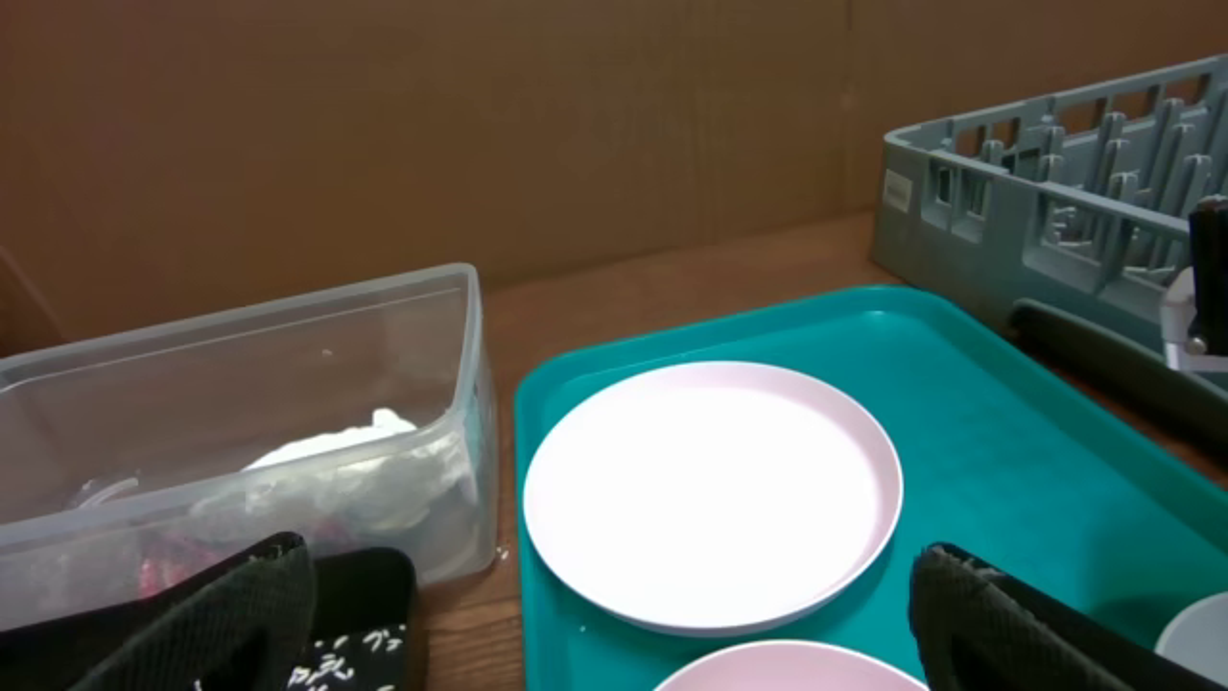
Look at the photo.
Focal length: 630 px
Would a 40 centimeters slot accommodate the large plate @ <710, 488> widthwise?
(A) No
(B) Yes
(B)
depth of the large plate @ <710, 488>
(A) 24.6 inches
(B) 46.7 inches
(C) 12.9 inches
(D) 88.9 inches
(C)
